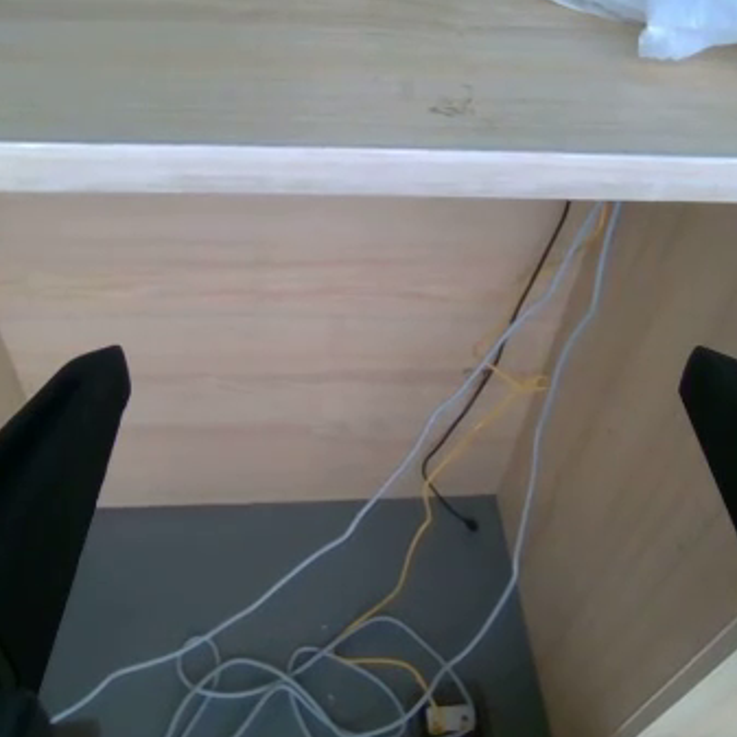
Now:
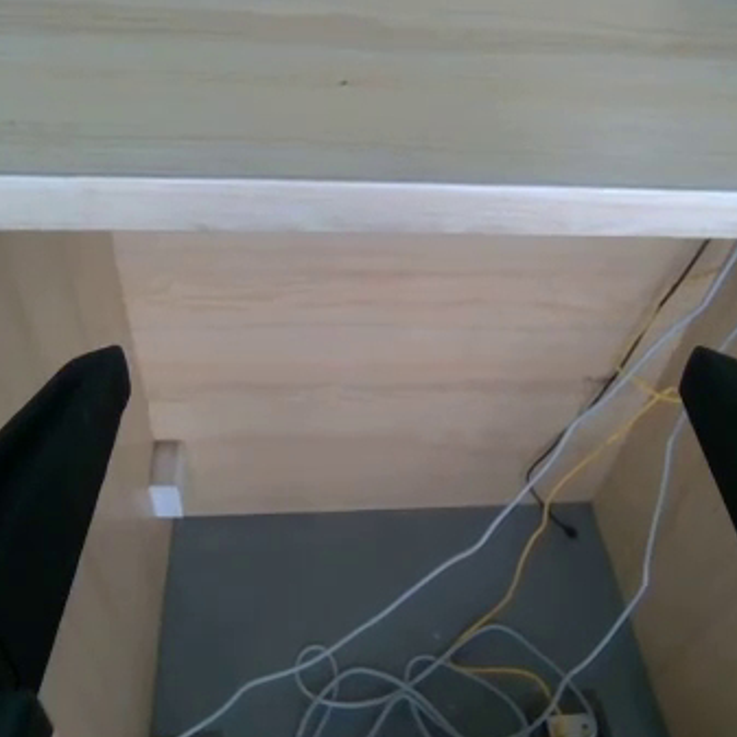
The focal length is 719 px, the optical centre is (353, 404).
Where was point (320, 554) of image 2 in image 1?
[213, 544]
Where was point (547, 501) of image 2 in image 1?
[449, 494]
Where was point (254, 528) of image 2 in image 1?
[150, 518]
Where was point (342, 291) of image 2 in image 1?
[195, 281]
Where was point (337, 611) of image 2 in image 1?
[224, 600]
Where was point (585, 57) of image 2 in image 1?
[101, 23]
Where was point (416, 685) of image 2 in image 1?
[297, 676]
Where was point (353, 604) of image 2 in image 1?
[240, 594]
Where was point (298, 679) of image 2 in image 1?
[179, 668]
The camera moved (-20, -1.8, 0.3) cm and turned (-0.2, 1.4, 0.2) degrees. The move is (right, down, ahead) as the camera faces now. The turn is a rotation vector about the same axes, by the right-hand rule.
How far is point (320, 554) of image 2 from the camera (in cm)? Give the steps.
Match in image 1: (213, 544)
Lens distortion: small
Without the rotation = (213, 544) rotated by (0.2, -1.4, -0.2) degrees = (195, 543)
Disparity in x = 195 − 320 = -125 px
Pixels from centre = 195 − 353 = -158 px
Depth = (focal length × move right − pixels from centre × move ahead) / disparity = (719 × (-20) − (-158) × 0.3) / (-125) = (-14380 − (-47.4)) / (-125) = -14332.6 / (-125) = 114.7 cm
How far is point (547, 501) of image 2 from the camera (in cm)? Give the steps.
Match in image 1: (449, 494)
Lens distortion: small
Without the rotation = (449, 494) rotated by (0.2, -1.4, -0.2) degrees = (431, 491)
Disparity in x = 431 − 547 = -116 px
Pixels from centre = 431 − 353 = 78 px
Depth = (focal length × move right − pixels from centre × move ahead) / disparity = (719 × (-20) − 78 × 0.3) / (-116) = (-14380 − 23.4) / (-116) = -14403.4 / (-116) = 124.2 cm
